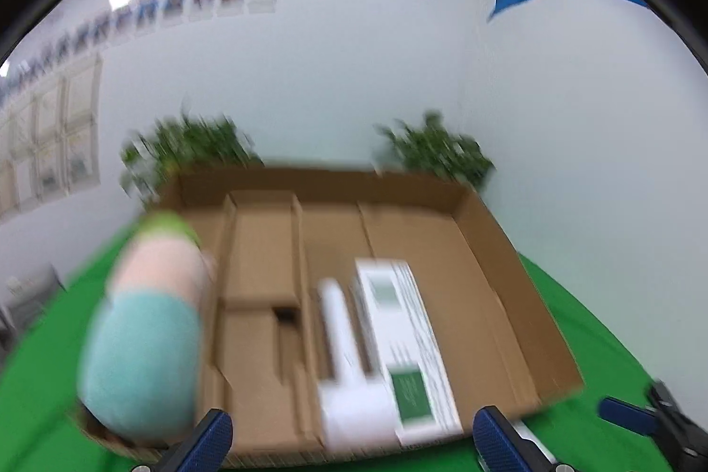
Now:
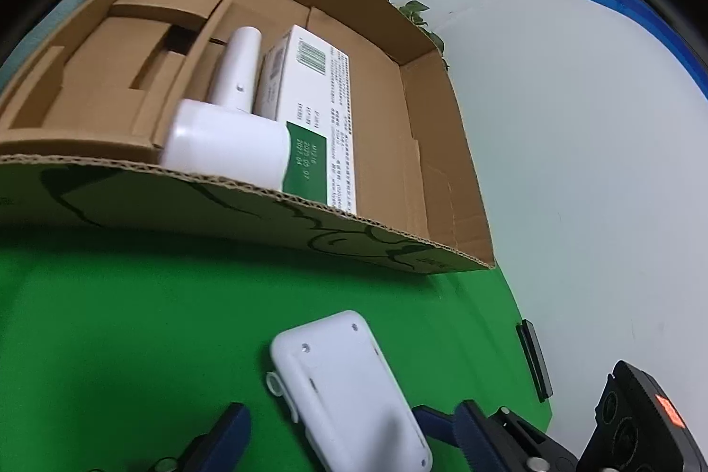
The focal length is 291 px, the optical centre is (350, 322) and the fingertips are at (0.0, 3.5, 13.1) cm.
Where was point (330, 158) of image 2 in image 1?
[427, 381]
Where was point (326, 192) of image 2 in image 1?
[432, 414]
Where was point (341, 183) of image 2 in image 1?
[440, 398]
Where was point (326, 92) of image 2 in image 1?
[408, 326]
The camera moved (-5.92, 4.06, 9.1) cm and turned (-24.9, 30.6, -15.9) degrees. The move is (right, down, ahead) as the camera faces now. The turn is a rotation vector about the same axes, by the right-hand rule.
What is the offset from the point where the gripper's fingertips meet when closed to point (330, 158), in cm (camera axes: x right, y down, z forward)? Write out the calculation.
Match in image 1: (427, 381)
Lens distortion: too large to triangulate
Estimated depth ≈ 16.3 cm
Right of the camera ≈ -1.3 cm
Down from the camera ≈ -10.4 cm
Offset = (right, down, depth) - fingertips = (-1.3, -10.4, 16.3) - (0.0, 3.5, 13.1) = (-1.3, -13.9, 3.2) cm
Would the fingertips close on that exact spot? no
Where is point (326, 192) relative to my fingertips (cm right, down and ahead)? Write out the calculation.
Match in image 1: (432, 414)
Lens distortion: too large to triangulate
Estimated depth ≈ 16.0 cm
Right of the camera ≈ -1.5 cm
Down from the camera ≈ -7.7 cm
Offset = (right, down, depth) - fingertips = (-1.5, -7.7, 16.0) - (0.0, 3.5, 13.1) = (-1.5, -11.2, 2.9) cm
Would the fingertips close on that exact spot? no
